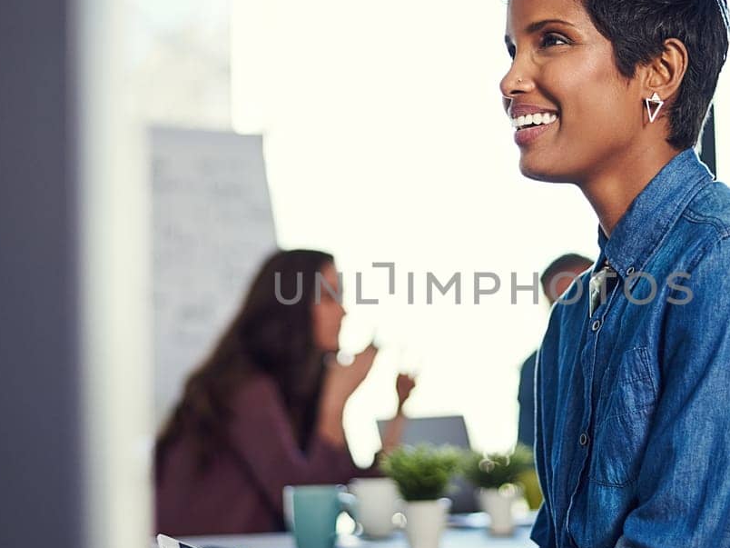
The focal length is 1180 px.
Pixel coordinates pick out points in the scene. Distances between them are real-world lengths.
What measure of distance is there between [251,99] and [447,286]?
0.94 meters

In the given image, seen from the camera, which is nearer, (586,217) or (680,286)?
(680,286)

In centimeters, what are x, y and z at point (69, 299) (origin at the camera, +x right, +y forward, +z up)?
(-7, 29, -1)

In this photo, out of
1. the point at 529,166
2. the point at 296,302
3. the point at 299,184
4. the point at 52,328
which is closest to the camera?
the point at 52,328

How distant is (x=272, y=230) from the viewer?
426 centimetres

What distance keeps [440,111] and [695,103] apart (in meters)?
2.61

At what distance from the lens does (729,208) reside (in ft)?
3.46

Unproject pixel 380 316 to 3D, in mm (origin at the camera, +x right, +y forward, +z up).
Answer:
(53, 3856, -139)

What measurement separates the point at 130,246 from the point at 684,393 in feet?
2.40

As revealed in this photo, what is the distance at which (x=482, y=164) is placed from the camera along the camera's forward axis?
376 cm

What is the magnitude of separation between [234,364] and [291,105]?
125 centimetres

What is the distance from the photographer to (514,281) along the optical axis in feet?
12.2

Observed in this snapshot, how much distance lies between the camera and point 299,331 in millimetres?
3197

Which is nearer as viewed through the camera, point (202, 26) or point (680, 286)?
point (680, 286)

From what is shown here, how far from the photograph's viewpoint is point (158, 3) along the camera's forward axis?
165 inches

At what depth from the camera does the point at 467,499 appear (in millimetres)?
2551

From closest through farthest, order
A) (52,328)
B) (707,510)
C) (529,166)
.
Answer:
(52,328) → (707,510) → (529,166)

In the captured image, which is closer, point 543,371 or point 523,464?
point 543,371

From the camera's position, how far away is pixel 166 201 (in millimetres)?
4251

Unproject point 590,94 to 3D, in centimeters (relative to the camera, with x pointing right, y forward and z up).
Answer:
(23, 119, 18)

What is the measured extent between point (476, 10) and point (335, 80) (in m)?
0.52

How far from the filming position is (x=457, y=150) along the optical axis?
12.4 ft

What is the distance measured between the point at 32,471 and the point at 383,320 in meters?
3.56
